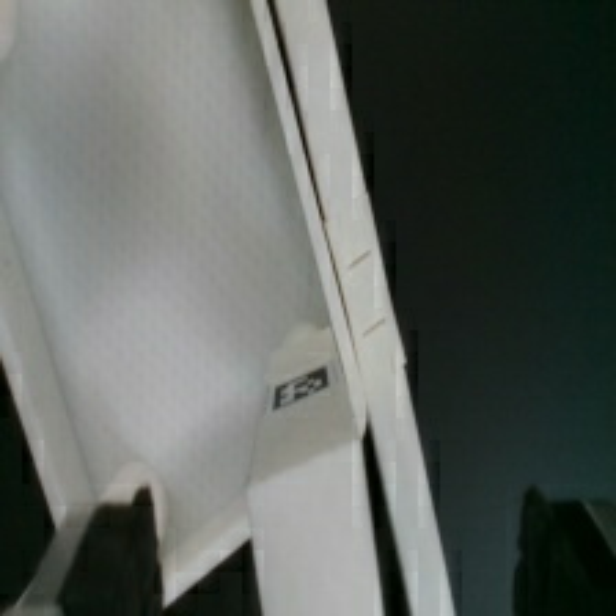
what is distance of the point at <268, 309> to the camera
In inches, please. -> 9.5 inches
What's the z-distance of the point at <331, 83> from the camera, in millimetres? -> 205 millimetres
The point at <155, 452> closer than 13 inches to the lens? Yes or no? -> Yes
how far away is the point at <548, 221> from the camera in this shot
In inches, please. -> 9.6 inches
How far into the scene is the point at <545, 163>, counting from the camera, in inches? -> 9.5 inches
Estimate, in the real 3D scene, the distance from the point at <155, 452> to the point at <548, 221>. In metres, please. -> 0.233 metres
